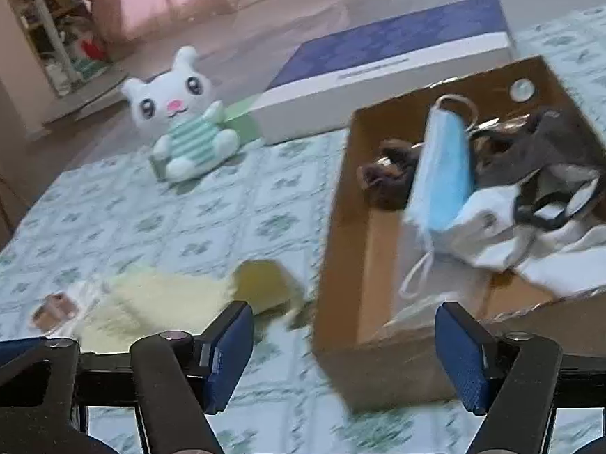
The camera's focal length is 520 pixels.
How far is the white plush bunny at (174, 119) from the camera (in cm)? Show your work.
True size ≈ 10.6 cm
Edge pixels: (145, 134), (211, 101)
Apparent size = √((211 - 145)² + (134 - 101)²) = 74 px
Distance = focal length × true size / apparent size = 520 × 10.6 / 74 = 74.5 cm
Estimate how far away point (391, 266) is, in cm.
42.8
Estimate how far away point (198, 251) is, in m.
0.56
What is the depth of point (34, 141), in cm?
172.4
